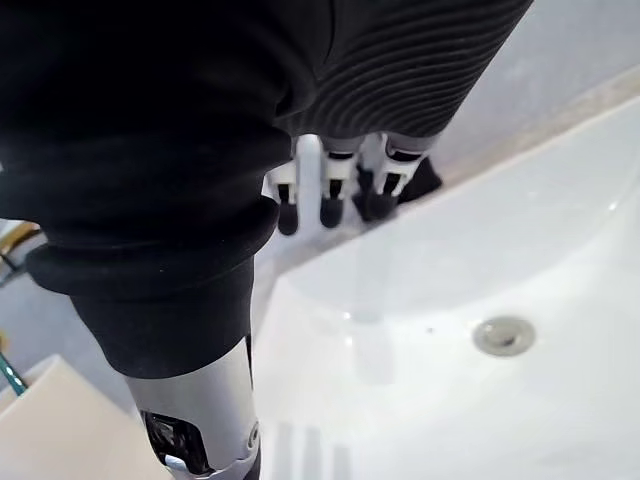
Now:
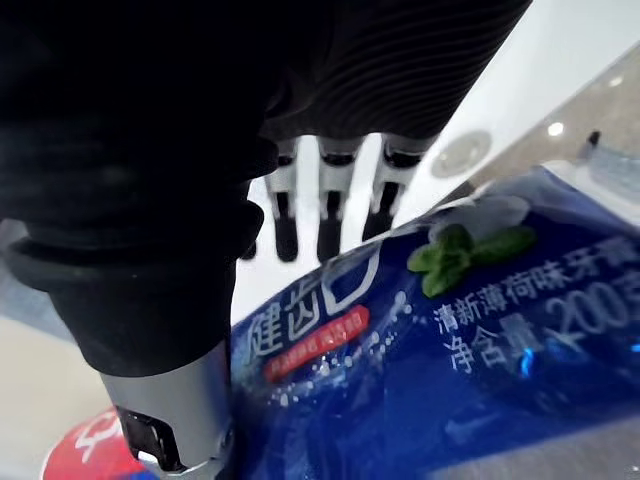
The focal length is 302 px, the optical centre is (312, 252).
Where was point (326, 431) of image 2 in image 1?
out of view
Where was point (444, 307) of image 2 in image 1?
out of view
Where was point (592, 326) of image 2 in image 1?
out of view
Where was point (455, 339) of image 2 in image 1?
out of view
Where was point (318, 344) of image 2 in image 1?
out of view
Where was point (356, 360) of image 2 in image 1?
out of view
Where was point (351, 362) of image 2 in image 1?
out of view
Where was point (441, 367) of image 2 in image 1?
out of view
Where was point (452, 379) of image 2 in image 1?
out of view
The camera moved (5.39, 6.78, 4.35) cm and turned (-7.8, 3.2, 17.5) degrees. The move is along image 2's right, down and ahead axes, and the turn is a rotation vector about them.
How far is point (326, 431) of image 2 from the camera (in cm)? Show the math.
Same point in image 1: out of view, so can't triangulate
Estimated depth ≈ 6.9 cm
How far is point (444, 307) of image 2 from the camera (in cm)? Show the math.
Same point in image 1: out of view, so can't triangulate
Estimated depth ≈ 6.9 cm
